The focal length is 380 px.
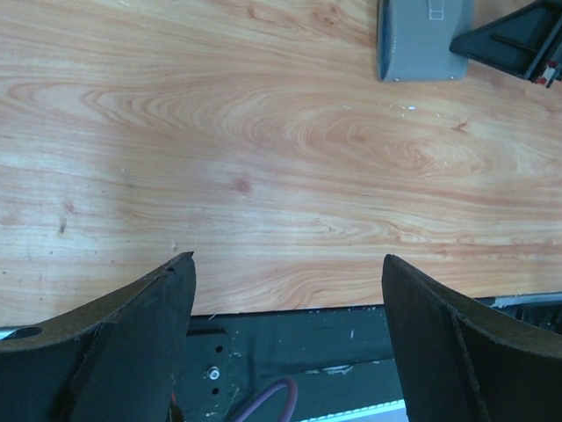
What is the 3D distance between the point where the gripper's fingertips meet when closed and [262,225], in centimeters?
19.5

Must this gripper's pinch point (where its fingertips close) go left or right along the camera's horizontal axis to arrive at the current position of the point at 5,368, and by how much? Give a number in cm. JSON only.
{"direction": "left", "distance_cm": 3.9}

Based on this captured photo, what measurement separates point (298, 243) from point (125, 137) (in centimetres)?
17.4

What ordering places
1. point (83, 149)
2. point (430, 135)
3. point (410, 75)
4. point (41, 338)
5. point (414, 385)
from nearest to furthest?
point (41, 338) < point (414, 385) < point (83, 149) < point (410, 75) < point (430, 135)

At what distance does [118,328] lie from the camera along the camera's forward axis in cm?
8.2

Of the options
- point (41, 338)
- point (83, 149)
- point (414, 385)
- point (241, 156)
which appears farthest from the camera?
point (241, 156)

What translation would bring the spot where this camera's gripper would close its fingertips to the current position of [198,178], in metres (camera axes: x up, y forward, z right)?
(0.046, 0.164, -0.071)

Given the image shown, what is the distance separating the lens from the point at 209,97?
0.307 m

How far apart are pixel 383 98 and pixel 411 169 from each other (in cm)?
8.1

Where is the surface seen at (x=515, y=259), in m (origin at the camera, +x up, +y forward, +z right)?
(-0.065, 0.495, 0.313)

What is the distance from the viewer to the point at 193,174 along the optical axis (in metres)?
0.312

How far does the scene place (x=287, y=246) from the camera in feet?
1.170

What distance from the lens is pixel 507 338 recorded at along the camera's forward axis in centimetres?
7.0

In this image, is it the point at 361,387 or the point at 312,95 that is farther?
the point at 361,387

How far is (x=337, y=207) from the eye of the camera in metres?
0.372

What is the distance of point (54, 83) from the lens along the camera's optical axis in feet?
0.868

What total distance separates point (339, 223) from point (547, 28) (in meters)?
0.248

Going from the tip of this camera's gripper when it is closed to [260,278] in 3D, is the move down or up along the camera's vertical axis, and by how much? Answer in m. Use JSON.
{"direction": "down", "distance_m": 0.043}

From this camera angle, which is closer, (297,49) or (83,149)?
(83,149)

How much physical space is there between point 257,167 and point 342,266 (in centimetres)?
13.6

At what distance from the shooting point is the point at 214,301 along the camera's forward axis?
1.101 ft

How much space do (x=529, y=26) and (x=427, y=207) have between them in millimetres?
191

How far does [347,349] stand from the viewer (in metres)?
0.399

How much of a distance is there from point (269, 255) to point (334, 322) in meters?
0.107

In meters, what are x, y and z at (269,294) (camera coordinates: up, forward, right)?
(-0.079, 0.356, -0.011)

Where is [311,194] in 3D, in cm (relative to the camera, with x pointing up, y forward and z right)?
(1.5, 35.8, 2.9)

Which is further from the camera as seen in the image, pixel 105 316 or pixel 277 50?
pixel 277 50
